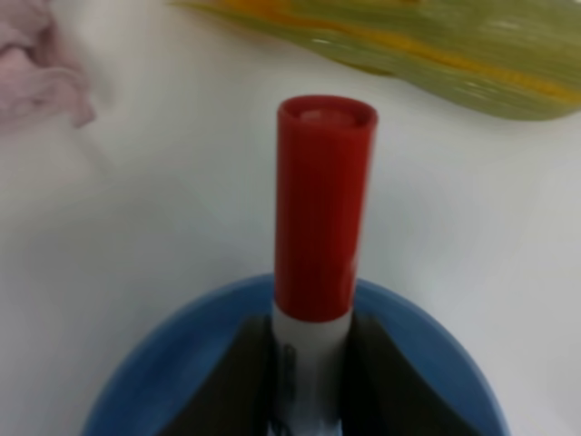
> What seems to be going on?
A gripper is holding or picking up a marker-like object
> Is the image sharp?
No, it's rather blurry
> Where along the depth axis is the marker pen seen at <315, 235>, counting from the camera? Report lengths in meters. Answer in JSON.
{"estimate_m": 0.088}
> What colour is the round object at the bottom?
Blue
